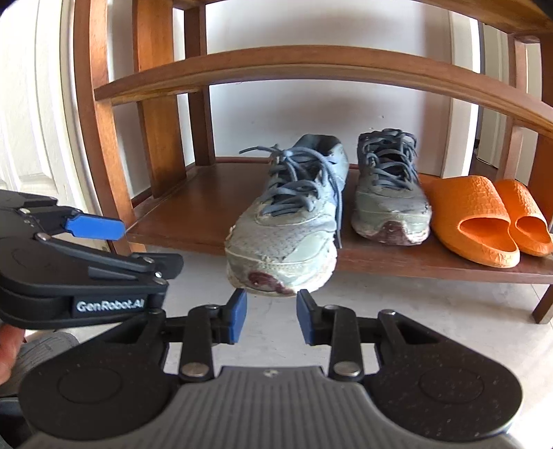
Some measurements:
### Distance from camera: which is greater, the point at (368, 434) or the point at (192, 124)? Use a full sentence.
Of the point at (368, 434) and the point at (192, 124), the one farther from the camera is the point at (192, 124).

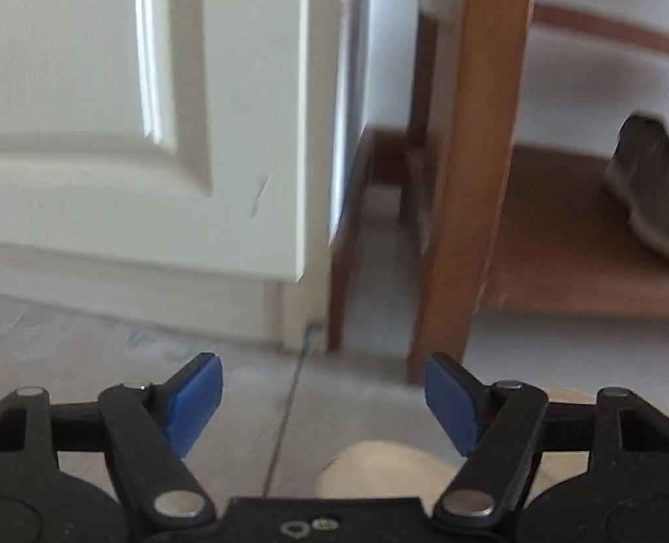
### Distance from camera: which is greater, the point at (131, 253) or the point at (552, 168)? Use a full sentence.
Of the point at (131, 253) and the point at (552, 168), the one farther from the camera is the point at (552, 168).

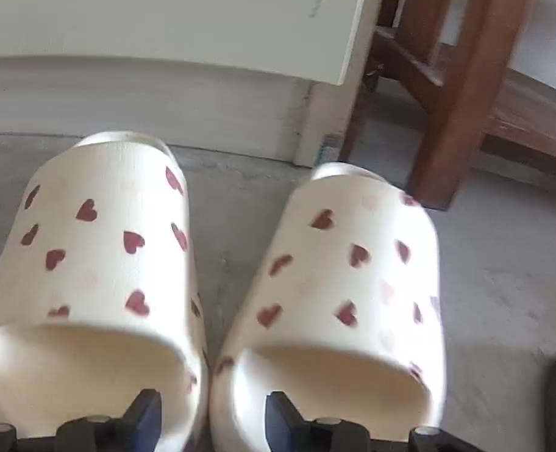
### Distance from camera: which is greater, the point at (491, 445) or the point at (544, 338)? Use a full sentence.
Of the point at (491, 445) and the point at (544, 338), the one farther from the camera is the point at (544, 338).

